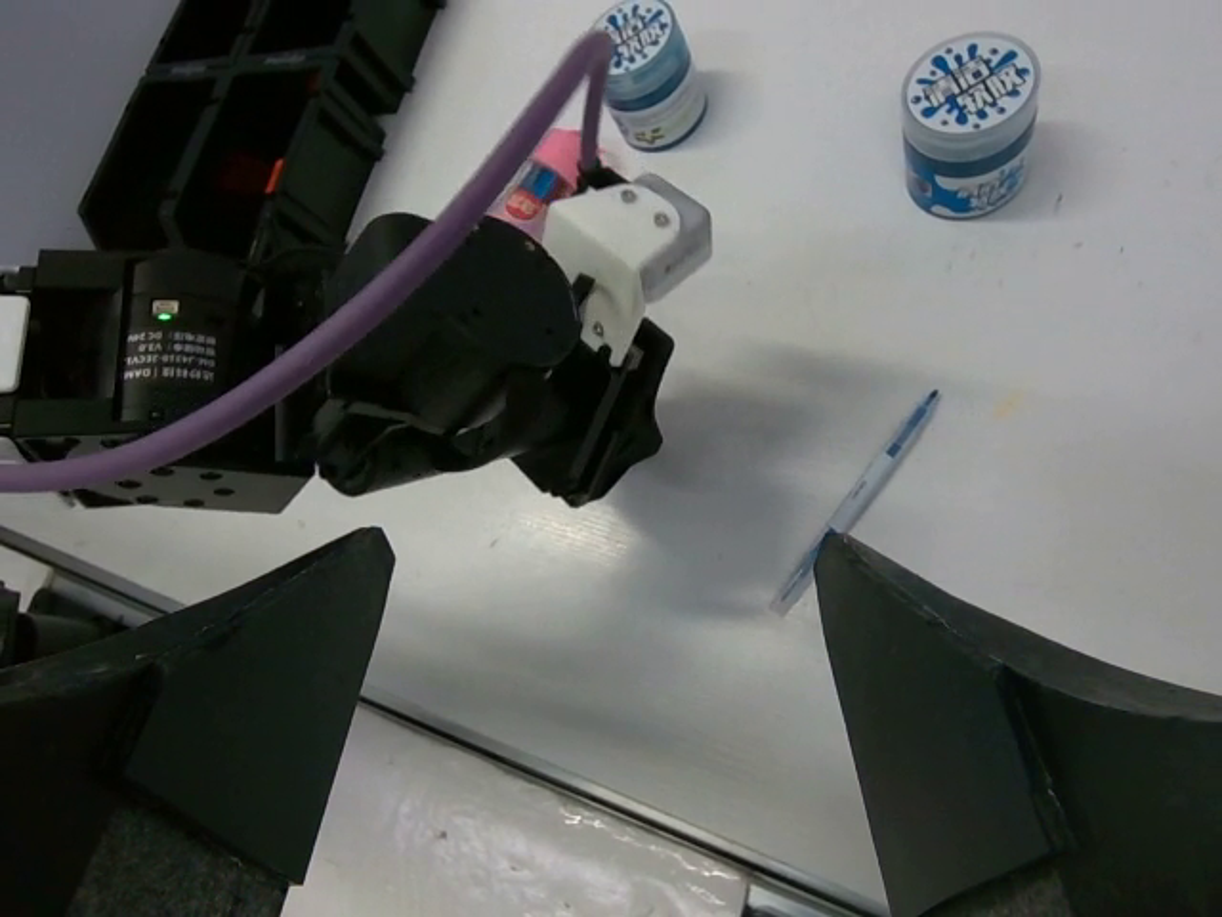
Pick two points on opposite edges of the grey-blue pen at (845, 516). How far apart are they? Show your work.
Real size: about 14.3 cm
Edge pixels: (776, 610), (938, 393)
Size in the image = sqrt((938 - 776)^2 + (610 - 393)^2) = 271 px
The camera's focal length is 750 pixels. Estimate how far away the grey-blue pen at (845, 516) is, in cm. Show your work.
Distance from the camera = focal length * real size / size in the image = 750 * 14.3 / 271 = 39.6 cm
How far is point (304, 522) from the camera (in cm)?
53.7
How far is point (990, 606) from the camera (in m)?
0.357
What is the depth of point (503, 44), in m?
0.613
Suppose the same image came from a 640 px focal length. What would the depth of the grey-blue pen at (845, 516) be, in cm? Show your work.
Distance from the camera = focal length * real size / size in the image = 640 * 14.3 / 271 = 33.8 cm
